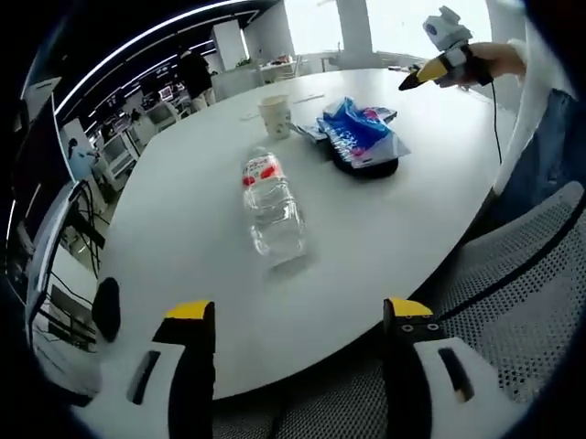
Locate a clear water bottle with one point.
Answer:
[272,206]

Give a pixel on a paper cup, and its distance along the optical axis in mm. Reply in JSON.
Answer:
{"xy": [275, 116], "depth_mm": 326}

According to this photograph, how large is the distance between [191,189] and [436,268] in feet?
1.242

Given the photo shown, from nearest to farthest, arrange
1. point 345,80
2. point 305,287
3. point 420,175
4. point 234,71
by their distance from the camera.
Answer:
point 305,287 → point 420,175 → point 345,80 → point 234,71

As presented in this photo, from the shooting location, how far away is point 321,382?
0.365 ft

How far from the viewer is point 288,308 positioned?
6.13 inches

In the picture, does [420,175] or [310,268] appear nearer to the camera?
[310,268]

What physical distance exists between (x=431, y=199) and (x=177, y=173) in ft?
1.596

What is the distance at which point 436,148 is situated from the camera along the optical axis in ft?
0.911

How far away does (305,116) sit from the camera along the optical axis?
0.438 metres

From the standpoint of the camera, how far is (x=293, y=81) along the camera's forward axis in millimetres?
869

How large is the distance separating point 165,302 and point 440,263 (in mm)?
305

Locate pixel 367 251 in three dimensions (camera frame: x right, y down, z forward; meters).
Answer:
(0.066, 0.034, 0.179)

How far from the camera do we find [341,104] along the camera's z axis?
10.84 inches

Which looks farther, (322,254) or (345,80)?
(345,80)

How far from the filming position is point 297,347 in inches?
5.17

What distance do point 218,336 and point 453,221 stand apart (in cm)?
28.3

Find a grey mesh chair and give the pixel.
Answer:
[522, 302]

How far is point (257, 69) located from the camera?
1.319m

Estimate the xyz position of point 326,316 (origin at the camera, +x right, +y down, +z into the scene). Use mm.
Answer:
(22, 83, 145)

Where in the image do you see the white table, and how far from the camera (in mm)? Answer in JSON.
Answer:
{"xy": [183, 229], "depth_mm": 244}
